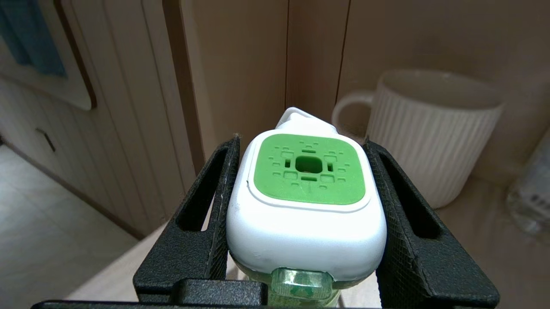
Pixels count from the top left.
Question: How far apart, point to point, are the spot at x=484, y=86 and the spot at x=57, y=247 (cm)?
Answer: roughly 140.1 centimeters

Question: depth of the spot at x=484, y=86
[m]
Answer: Maybe 0.241 meters.

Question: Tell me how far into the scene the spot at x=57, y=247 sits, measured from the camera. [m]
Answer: Approximately 1.083 meters.

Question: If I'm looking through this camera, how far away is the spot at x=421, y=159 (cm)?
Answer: Its depth is about 22.7 centimeters.

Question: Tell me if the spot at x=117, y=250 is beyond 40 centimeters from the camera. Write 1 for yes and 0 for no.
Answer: 1

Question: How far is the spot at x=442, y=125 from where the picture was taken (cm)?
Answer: About 20.5 centimeters.

